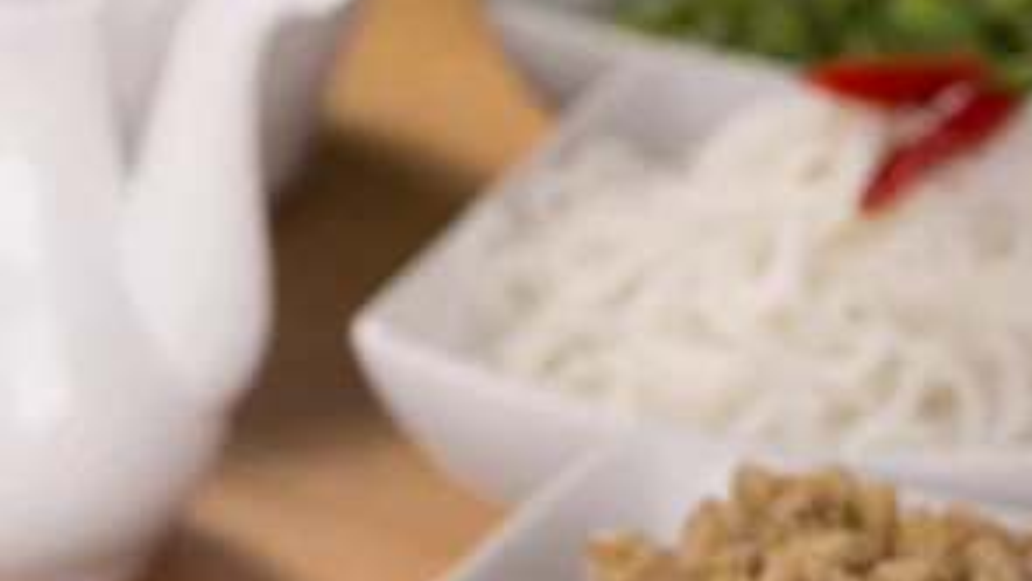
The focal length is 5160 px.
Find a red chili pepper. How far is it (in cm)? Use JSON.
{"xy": [897, 78], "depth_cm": 75.4}
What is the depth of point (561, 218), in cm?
76.2
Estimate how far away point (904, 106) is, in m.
0.754
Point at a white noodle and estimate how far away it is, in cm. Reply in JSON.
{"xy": [886, 292], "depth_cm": 72.0}
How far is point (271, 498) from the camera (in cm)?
73.9
